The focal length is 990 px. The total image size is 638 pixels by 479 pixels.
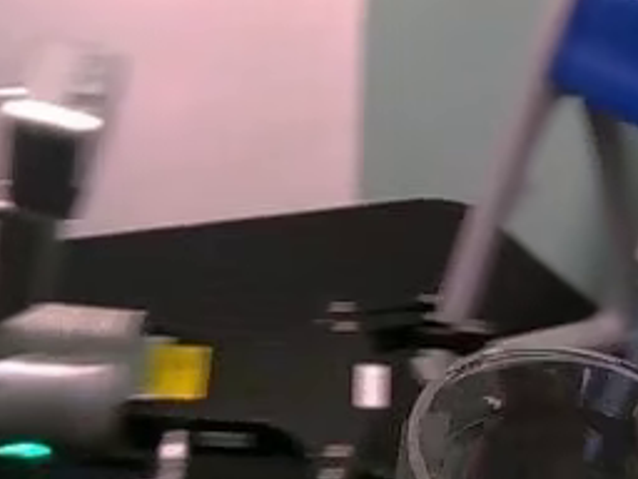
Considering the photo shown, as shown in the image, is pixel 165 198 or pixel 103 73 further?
pixel 165 198

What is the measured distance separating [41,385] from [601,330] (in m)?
0.417

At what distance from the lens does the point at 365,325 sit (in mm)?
438

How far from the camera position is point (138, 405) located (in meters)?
0.399

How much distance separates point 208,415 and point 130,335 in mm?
44

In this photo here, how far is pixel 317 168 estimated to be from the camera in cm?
121.7

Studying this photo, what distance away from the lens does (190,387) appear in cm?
40.6

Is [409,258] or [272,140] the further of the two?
[272,140]

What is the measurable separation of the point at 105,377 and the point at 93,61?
0.136 meters

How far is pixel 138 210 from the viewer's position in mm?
1177

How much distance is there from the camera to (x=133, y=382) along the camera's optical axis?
0.400 m

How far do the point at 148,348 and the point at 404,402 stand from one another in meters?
0.104

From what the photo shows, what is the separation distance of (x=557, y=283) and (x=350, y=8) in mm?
493

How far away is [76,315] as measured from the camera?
1.345ft

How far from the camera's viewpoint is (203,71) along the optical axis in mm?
1121

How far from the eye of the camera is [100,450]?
0.402 meters

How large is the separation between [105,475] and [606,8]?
372 millimetres

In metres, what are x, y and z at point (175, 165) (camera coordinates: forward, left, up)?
(1.163, 0.159, 0.086)

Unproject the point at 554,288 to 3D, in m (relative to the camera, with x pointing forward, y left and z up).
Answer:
(0.767, -0.186, -0.039)

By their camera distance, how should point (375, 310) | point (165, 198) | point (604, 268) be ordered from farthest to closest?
point (165, 198), point (604, 268), point (375, 310)

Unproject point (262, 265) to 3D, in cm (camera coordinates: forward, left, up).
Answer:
(79.5, 4.1, -1.9)

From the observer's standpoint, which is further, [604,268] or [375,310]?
[604,268]

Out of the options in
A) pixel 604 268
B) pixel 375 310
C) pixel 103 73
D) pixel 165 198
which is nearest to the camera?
pixel 103 73
